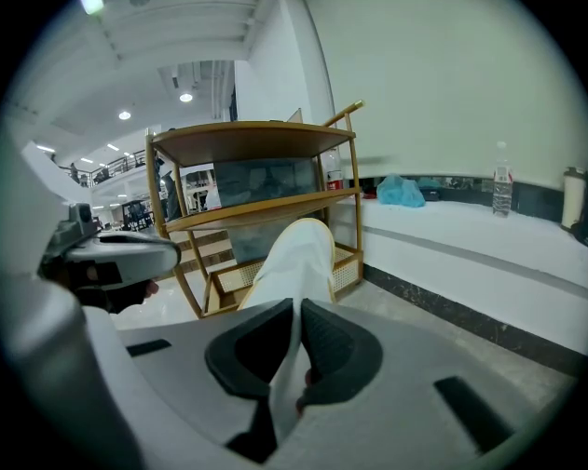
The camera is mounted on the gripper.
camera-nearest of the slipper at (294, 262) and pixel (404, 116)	The slipper at (294, 262).
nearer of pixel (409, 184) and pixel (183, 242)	Pixel (409, 184).
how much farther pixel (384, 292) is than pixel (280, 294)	43 cm.
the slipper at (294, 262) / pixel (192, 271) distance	124 cm.
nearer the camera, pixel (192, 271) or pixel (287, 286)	Pixel (287, 286).
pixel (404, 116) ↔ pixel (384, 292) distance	80 cm.
